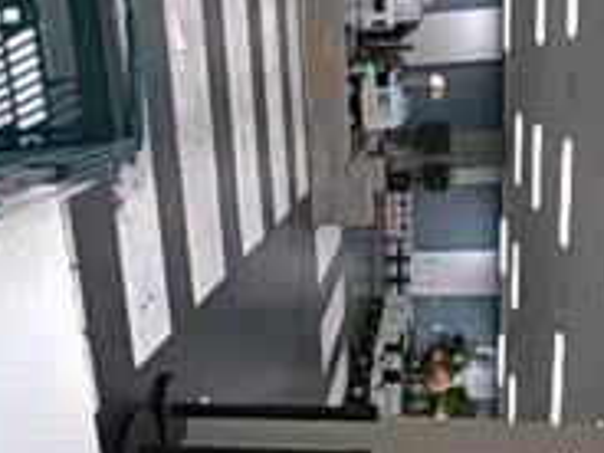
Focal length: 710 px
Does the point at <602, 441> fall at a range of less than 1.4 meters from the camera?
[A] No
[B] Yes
A
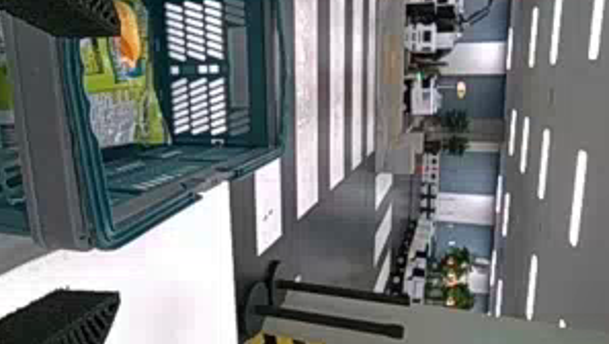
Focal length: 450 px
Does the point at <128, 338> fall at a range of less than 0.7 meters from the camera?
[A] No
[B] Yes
B
